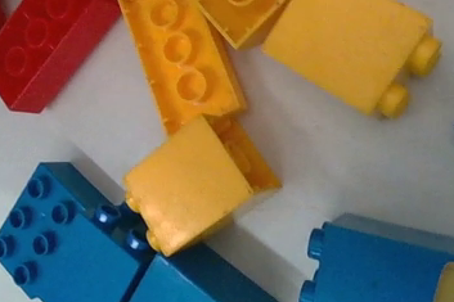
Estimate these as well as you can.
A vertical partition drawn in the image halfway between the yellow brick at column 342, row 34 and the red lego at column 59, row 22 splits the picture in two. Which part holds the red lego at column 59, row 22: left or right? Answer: Left.
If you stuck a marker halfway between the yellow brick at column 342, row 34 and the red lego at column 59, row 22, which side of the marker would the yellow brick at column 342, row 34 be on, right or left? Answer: Right.
